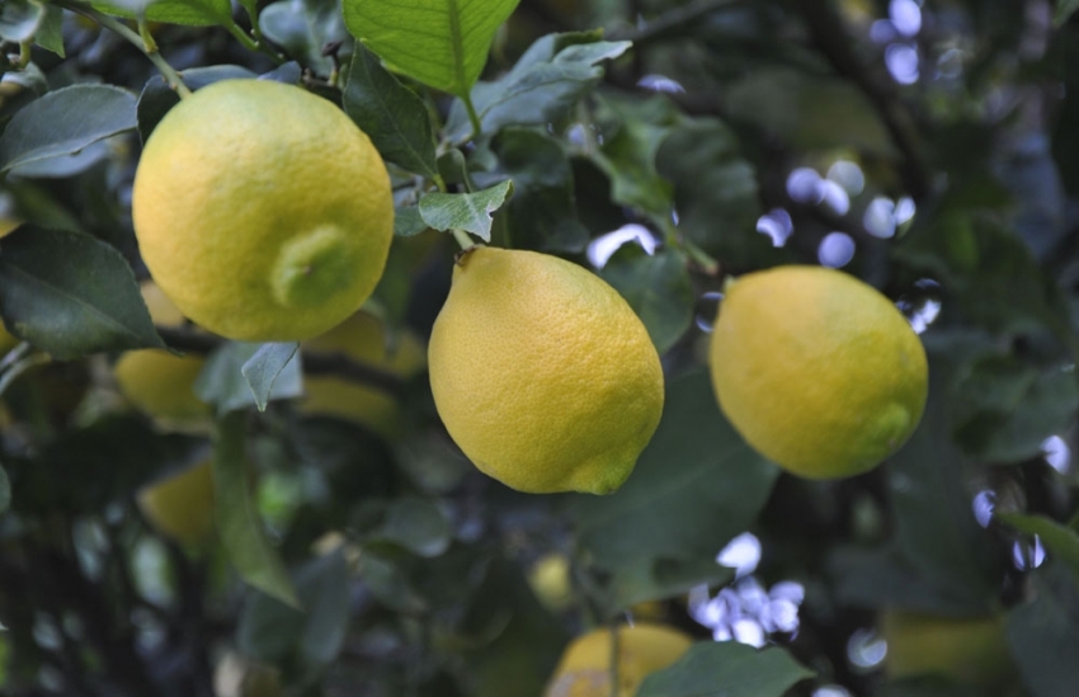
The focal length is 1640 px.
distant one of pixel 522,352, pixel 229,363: pixel 229,363
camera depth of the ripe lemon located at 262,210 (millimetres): 380
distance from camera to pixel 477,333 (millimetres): 419
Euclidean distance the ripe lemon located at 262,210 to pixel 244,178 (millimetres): 8
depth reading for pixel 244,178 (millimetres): 379
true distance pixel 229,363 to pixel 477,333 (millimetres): 175
